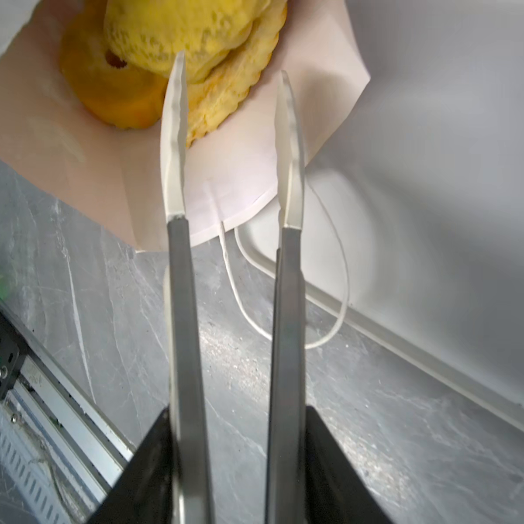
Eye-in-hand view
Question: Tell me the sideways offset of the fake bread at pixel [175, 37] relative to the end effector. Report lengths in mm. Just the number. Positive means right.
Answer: -35

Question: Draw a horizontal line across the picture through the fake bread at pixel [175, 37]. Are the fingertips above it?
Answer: no

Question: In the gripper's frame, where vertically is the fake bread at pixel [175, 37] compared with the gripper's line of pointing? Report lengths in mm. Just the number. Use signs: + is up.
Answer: +116

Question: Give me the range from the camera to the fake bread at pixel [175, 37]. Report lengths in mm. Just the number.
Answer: 175

